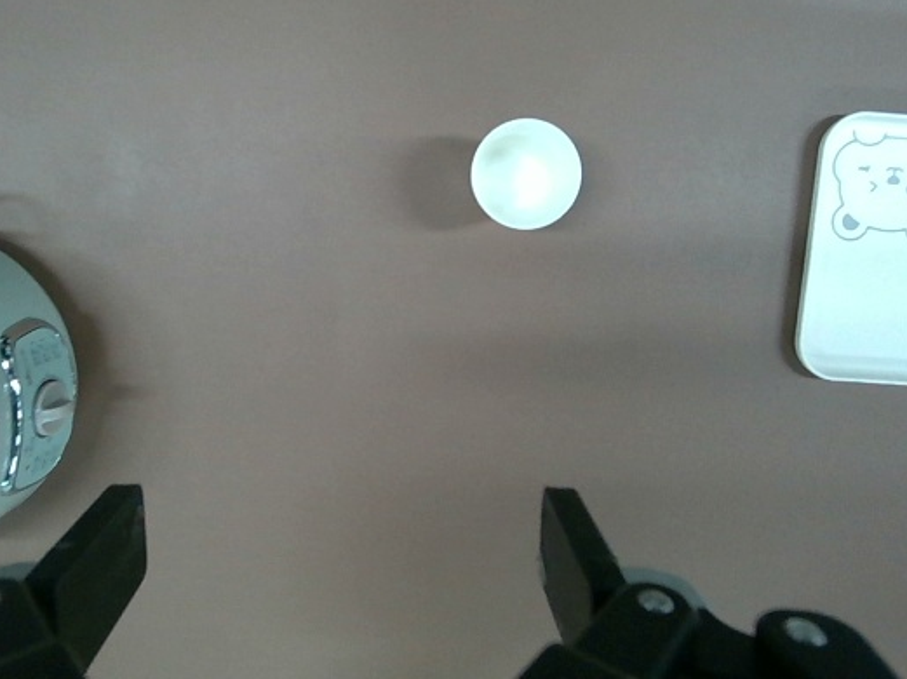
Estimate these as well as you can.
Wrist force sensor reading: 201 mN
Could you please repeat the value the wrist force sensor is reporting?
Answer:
201 mN
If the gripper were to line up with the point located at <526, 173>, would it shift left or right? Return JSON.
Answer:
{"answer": "right"}
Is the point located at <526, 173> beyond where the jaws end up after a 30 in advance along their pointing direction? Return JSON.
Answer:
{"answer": false}
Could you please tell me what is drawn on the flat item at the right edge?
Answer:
It has a simple line drawing of a cartoon bear on it.
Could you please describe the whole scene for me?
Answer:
The view looks down on a plain greyish-brown surface with a round white object near the upper middle. A pale appliance with a control knob is partly visible at the left edge, and a white rounded-corner item is cut off at the right edge. Black gripper fingers reach in from the bottom.
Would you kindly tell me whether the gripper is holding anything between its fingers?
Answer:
No, the space between the fingers is empty.
